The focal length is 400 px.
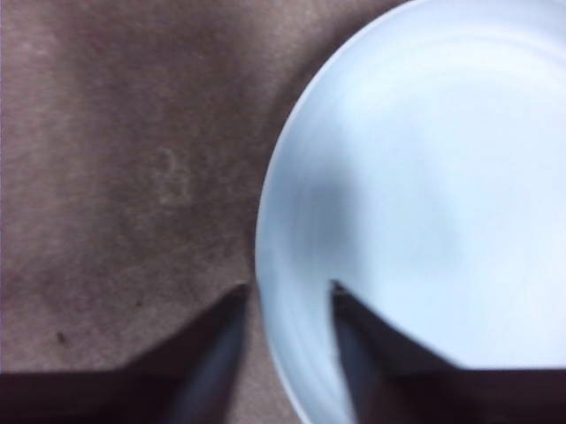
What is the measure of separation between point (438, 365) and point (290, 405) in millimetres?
99

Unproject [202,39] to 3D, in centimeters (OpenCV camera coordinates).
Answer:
(-3.6, -7.2, 16.8)

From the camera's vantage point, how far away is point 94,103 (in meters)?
0.159

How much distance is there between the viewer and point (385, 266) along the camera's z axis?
0.550 feet

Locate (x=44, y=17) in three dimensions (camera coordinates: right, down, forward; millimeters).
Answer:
(-97, -78, 159)

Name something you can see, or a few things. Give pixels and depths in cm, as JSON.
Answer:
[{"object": "plate", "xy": [415, 203], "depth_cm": 17.1}]

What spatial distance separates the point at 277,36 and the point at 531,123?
0.392ft

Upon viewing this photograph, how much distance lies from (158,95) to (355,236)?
0.099 metres

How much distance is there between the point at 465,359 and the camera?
0.170 metres

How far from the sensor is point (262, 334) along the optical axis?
0.530 feet

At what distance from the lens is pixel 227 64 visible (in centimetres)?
16.9

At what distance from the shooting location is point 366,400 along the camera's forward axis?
9.6cm

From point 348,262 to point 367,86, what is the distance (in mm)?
73

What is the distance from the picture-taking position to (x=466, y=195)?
17.5 centimetres

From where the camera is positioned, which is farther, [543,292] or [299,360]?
[543,292]

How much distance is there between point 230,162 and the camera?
0.543 feet
